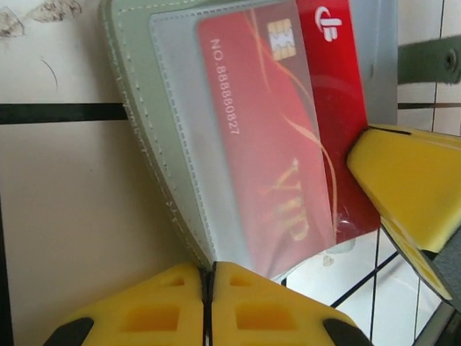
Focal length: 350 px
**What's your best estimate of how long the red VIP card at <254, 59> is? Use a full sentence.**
From one end to the other, the red VIP card at <254, 59> is roughly 80 millimeters.

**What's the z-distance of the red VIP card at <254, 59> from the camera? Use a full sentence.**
The camera's distance to the red VIP card at <254, 59> comes out to 96 millimeters.

